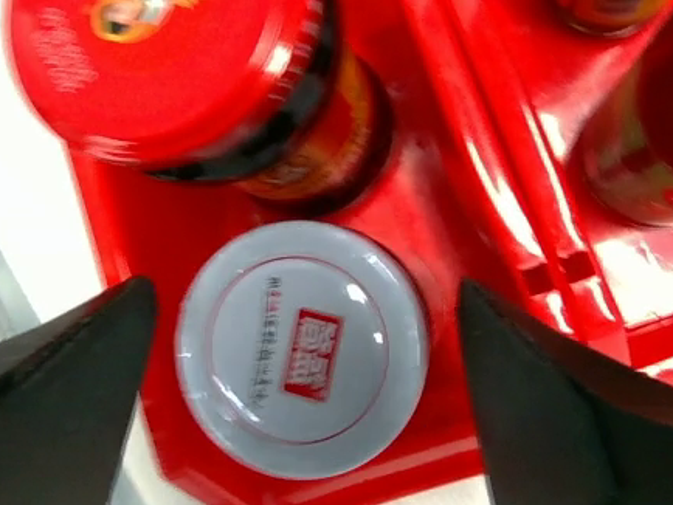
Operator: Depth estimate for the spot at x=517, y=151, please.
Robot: 15.0 centimeters
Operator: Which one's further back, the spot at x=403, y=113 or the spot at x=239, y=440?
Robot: the spot at x=403, y=113
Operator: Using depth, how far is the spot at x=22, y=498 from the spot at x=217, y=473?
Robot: 11.1 centimeters
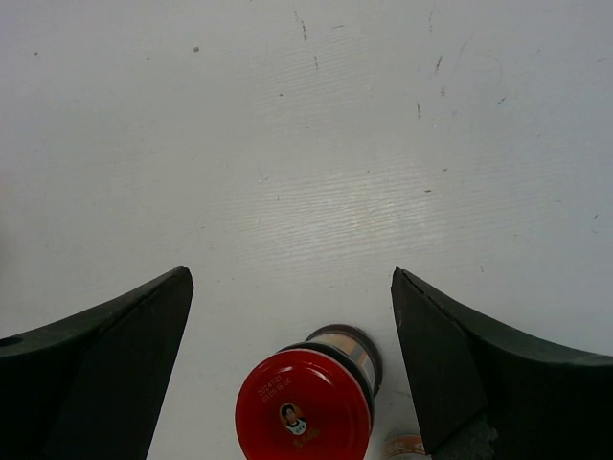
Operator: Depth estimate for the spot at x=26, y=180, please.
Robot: 40.8 centimeters
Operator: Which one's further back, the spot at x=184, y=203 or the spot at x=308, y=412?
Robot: the spot at x=184, y=203
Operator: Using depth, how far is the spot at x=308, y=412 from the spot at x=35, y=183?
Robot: 40.0 centimeters
